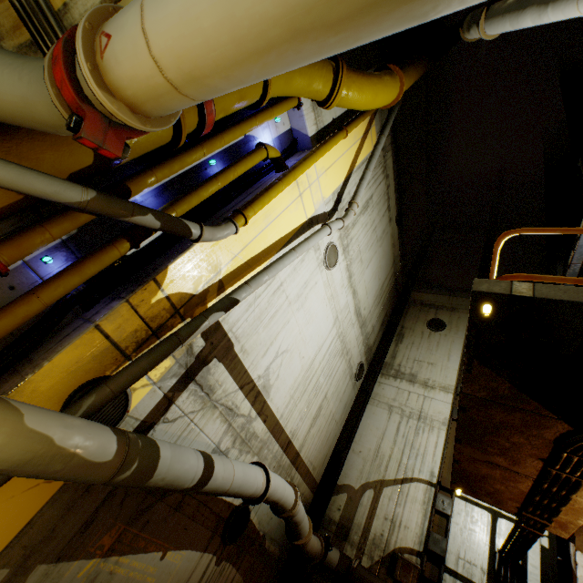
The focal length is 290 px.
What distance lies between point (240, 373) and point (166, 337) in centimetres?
224

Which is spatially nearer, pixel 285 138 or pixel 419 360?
pixel 285 138

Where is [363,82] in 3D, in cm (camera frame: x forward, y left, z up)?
(644, -158, 462)

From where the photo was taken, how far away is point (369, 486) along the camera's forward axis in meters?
9.67

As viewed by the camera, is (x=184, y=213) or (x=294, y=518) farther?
(x=294, y=518)

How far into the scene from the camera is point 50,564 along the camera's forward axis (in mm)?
3535

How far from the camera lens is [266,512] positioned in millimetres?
7438

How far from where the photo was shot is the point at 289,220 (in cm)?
668

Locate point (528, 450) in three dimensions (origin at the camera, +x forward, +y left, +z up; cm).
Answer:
(445, -362, -243)

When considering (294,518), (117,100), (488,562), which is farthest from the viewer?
(488,562)

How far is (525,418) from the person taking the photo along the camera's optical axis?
404 cm

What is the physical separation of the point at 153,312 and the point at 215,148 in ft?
9.32

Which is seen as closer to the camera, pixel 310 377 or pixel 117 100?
pixel 117 100

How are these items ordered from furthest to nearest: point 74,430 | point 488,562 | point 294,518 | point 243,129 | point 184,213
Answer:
1. point 488,562
2. point 294,518
3. point 243,129
4. point 184,213
5. point 74,430

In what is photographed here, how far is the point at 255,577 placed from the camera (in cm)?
740

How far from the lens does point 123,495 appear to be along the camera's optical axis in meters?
4.20

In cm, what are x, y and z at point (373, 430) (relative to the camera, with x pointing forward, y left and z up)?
(1101, -308, -525)

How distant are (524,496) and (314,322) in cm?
547

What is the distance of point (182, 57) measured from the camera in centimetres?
137

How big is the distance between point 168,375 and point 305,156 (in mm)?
5197

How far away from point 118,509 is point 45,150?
15.3 ft

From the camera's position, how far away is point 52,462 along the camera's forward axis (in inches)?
92.9

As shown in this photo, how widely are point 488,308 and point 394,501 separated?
8.89m
